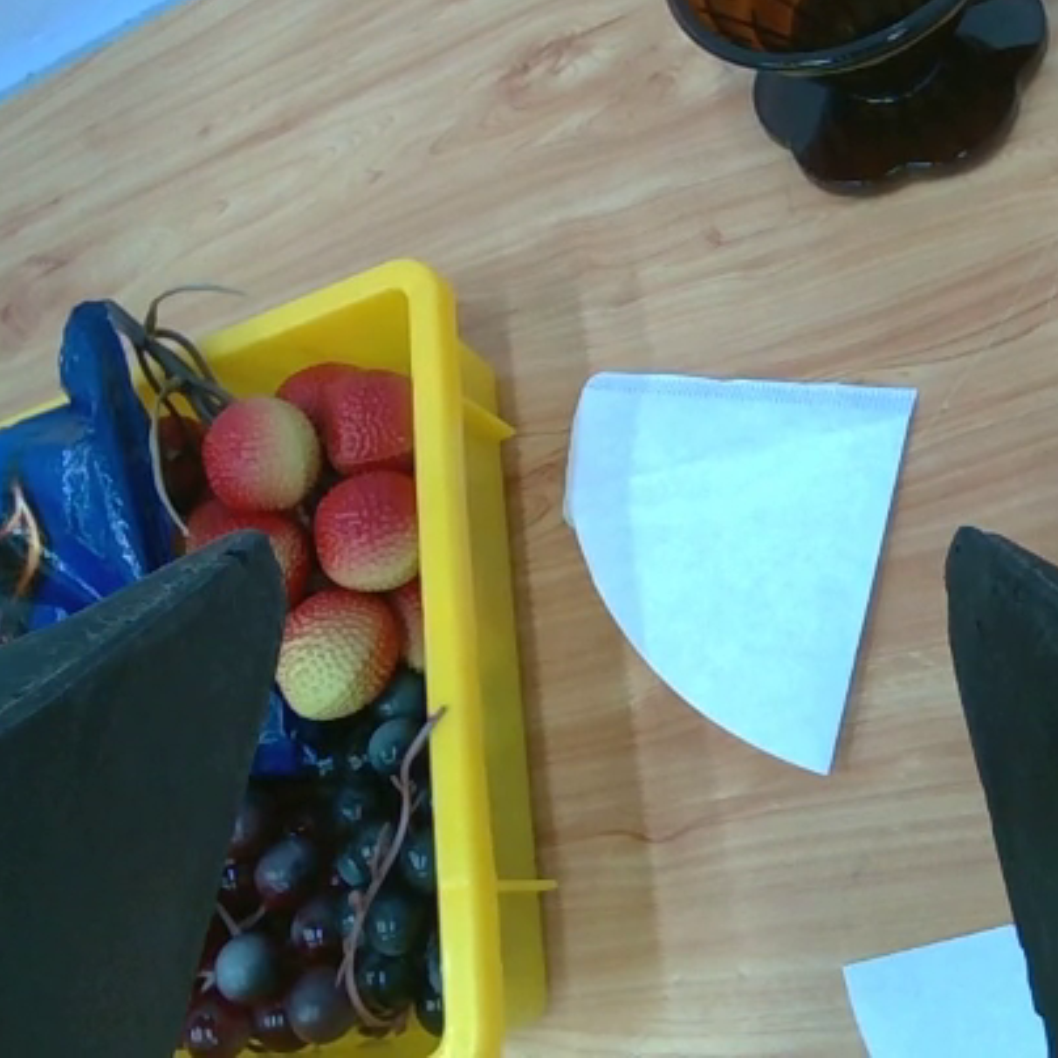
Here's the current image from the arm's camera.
Give me the direct distance from the filter seen at x=734, y=522 to the tray seen at x=464, y=585.
Answer: They're about 84 mm apart.
The tray is how far from the camera?
Answer: Roughly 325 mm from the viewpoint.
Can you estimate how wide the filter actually is?
Answer: It's about 100 mm across.
What depth does the camera see the filter at?
Answer: The camera is 346 mm from the filter.
